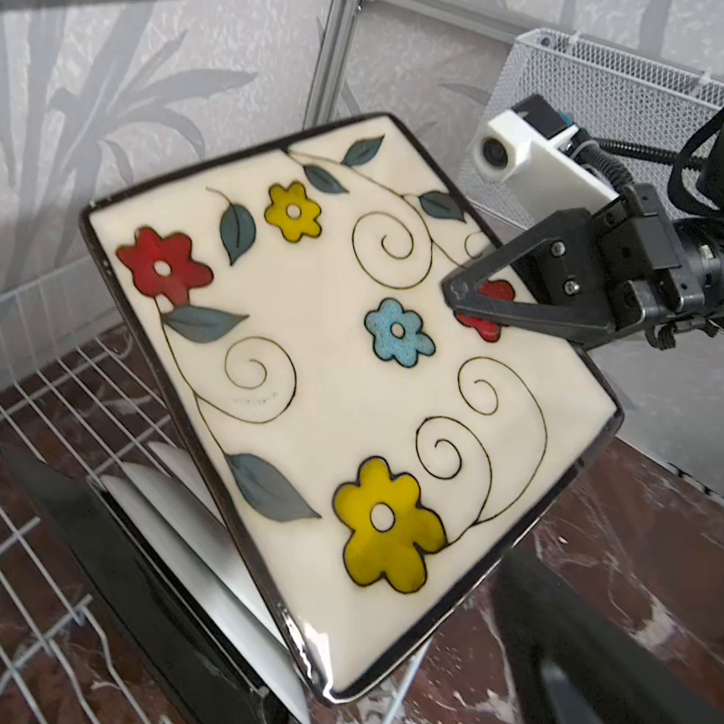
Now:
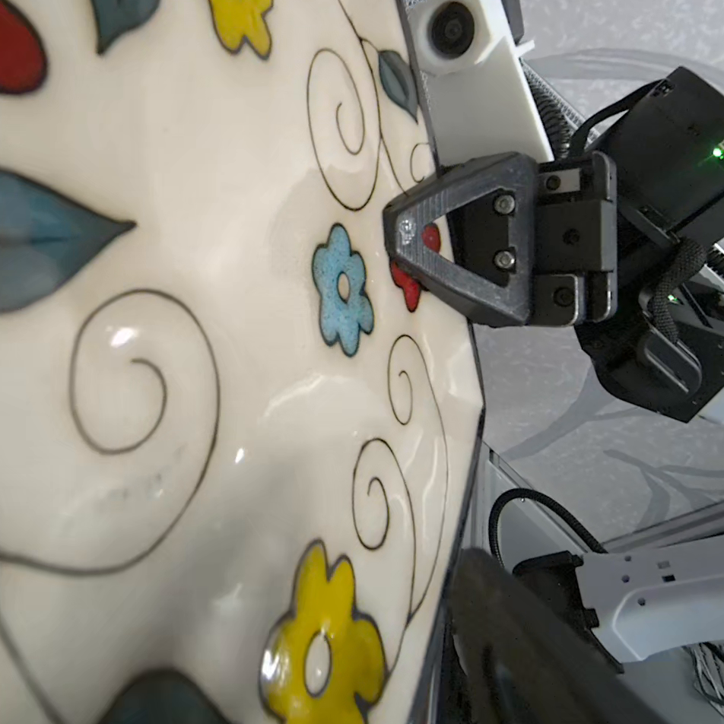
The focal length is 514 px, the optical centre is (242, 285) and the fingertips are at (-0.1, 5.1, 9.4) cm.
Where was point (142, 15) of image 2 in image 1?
[247, 247]
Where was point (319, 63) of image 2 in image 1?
[362, 223]
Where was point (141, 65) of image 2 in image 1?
[246, 264]
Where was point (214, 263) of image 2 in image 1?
[289, 326]
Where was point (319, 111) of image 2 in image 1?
[363, 246]
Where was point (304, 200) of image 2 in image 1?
[354, 291]
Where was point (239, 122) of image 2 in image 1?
[302, 268]
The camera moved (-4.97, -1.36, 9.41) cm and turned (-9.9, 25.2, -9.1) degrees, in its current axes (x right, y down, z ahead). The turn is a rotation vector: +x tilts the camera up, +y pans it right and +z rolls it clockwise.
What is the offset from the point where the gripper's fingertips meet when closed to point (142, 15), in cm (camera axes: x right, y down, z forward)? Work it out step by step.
Match in image 1: (247, 247)
Lens distortion: small, but non-square pixels can throw off triangulation
Depth ≈ 8.0 cm
Right of the camera ≈ -1.6 cm
Down from the camera ≈ -3.9 cm
Offset = (right, down, depth) − fingertips = (-1.6, -3.9, 8.0) − (-0.1, 5.1, 9.4) = (-1.5, -9.0, -1.4) cm
Between the fingers? no
